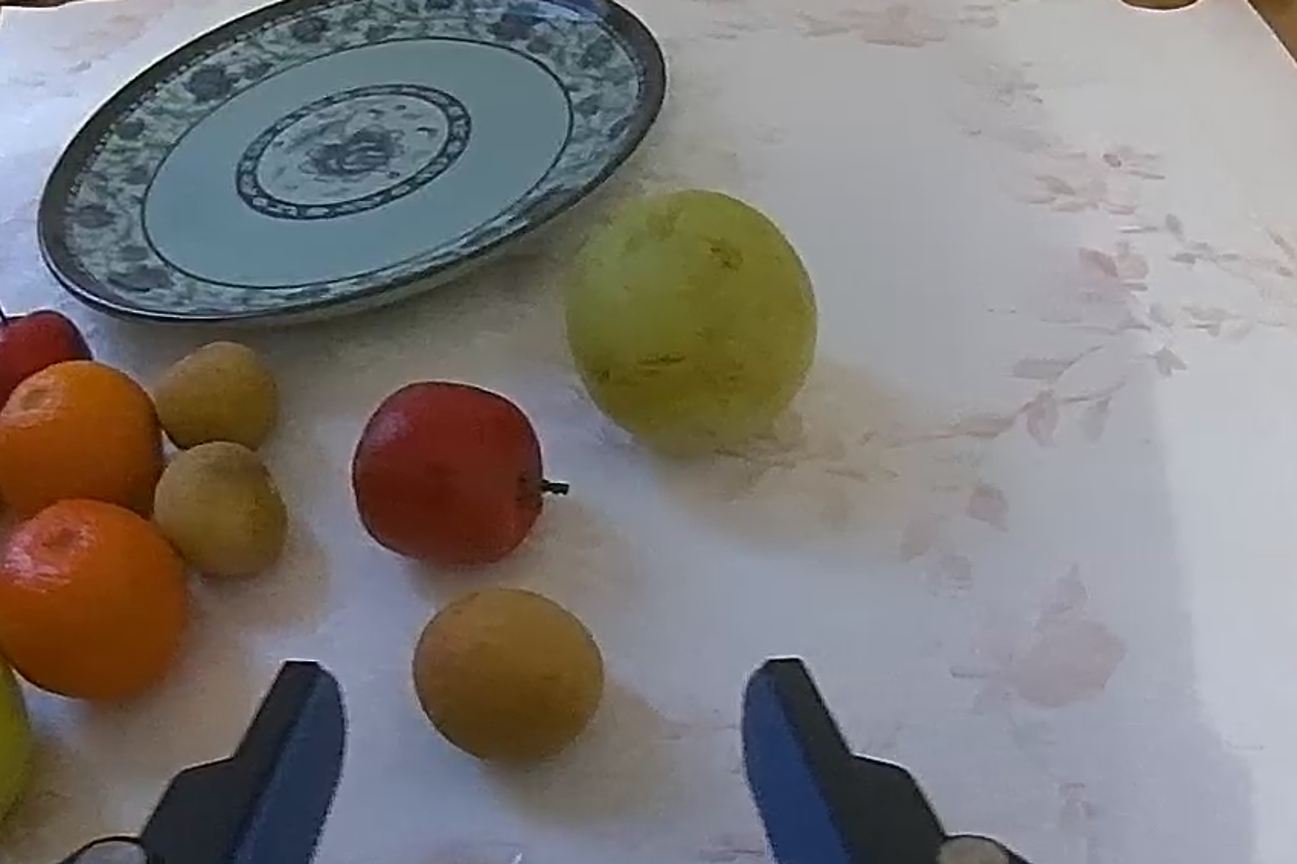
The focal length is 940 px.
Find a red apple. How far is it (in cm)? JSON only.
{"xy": [448, 471], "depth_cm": 14.9}
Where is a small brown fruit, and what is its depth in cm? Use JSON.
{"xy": [508, 671], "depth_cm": 13.0}
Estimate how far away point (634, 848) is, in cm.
12.9
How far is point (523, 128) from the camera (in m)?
0.24
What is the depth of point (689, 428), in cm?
15.6
